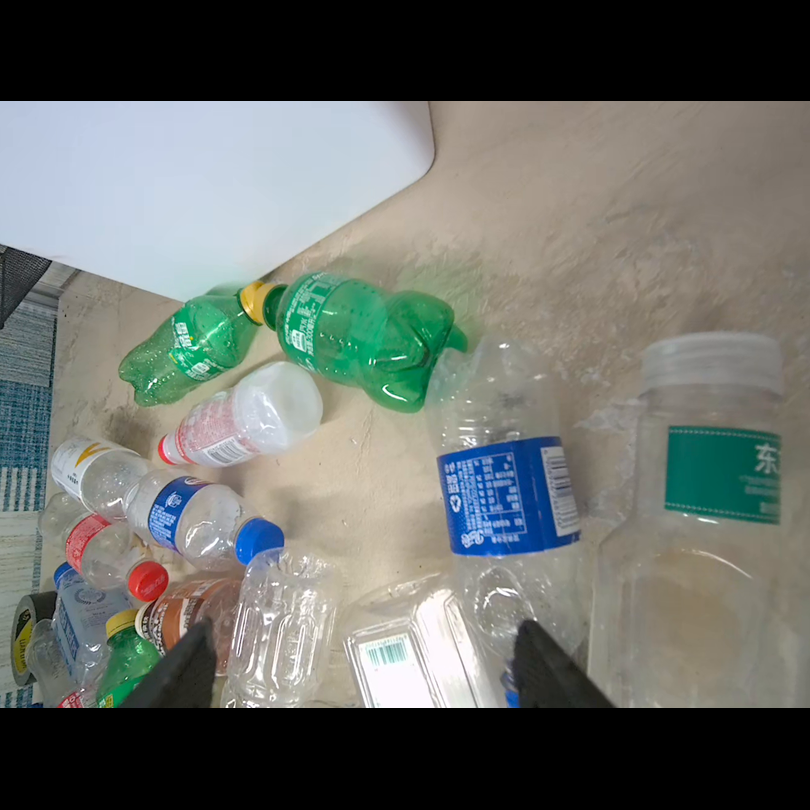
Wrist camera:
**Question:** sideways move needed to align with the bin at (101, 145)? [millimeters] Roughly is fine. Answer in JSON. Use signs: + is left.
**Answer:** {"left_mm": 139}

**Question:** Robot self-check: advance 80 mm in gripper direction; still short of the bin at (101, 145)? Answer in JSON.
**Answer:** {"answer": true}

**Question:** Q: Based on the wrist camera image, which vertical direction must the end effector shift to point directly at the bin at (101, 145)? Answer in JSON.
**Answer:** {"answer": "up"}

